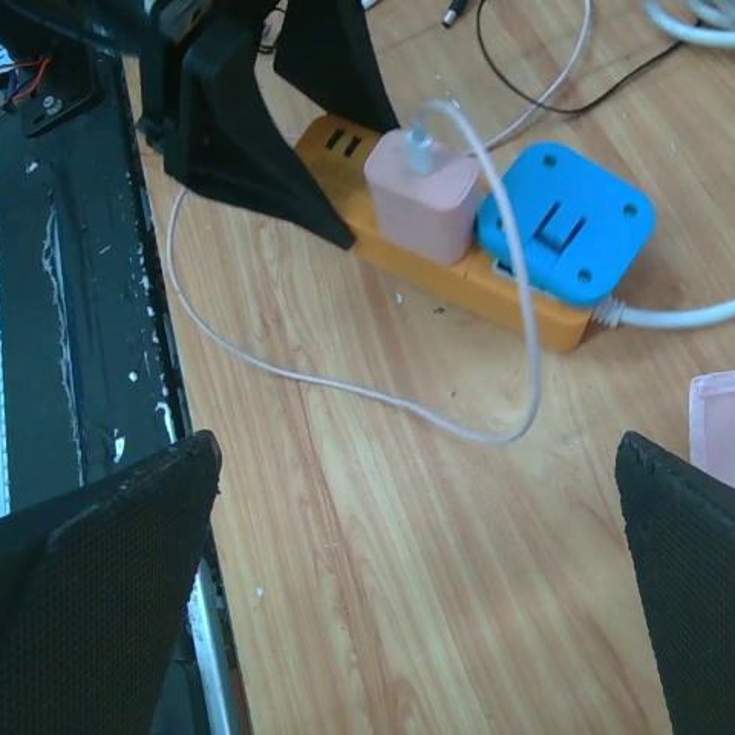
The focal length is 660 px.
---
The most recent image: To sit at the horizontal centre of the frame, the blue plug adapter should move left.
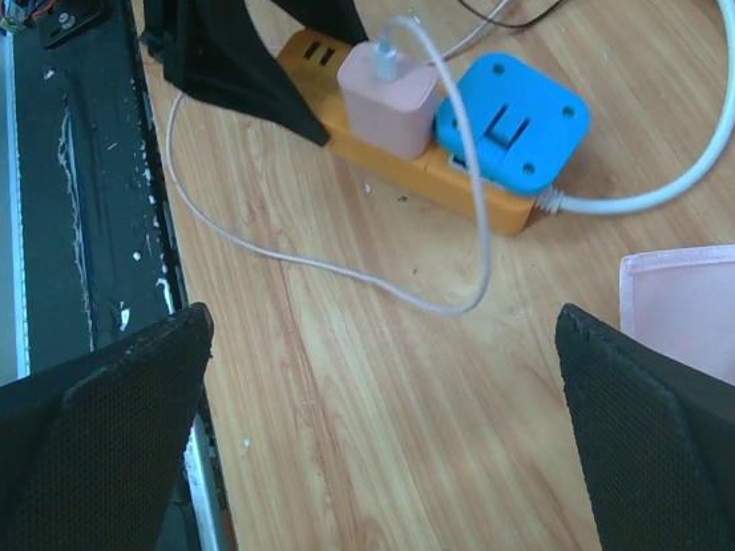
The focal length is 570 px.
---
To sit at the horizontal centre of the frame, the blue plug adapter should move left.
